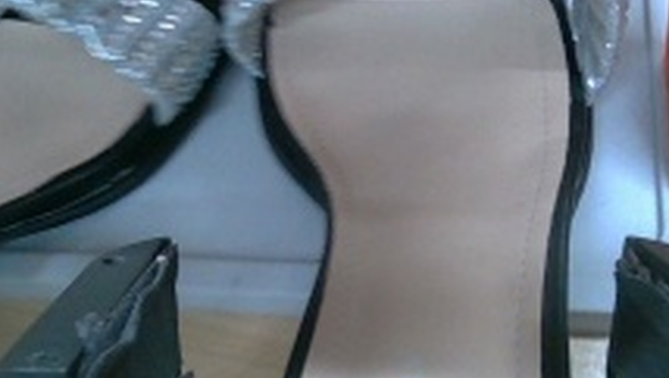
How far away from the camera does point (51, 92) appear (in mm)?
203

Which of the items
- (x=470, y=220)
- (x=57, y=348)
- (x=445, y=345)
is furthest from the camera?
(x=470, y=220)

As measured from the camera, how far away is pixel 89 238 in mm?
193

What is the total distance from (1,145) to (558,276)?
156mm

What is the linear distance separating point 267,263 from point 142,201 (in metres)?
0.046

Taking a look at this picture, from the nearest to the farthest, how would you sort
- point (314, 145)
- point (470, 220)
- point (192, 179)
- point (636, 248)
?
point (636, 248) → point (470, 220) → point (314, 145) → point (192, 179)

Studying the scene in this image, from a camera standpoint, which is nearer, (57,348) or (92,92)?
(57,348)

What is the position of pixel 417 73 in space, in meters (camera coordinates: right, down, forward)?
(0.021, -0.029, 0.174)

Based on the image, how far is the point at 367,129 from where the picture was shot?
6.58 inches

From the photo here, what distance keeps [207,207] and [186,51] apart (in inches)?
1.69

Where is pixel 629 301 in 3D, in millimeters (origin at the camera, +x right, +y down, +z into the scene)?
(41, 15, 92)

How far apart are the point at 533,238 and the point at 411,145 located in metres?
0.040

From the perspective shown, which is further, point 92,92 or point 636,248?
point 92,92

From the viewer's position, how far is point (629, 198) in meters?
0.160

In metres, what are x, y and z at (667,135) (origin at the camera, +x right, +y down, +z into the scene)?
(0.080, -0.013, 0.163)

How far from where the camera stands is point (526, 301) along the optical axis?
0.122 m

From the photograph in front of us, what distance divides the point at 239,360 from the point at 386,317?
0.064 meters

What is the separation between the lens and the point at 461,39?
0.577ft

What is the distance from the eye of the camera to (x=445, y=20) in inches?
7.08

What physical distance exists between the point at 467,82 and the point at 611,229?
4.9 centimetres

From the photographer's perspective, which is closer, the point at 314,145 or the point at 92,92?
the point at 314,145

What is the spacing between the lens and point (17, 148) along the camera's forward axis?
19.3 centimetres

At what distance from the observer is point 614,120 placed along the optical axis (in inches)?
6.76
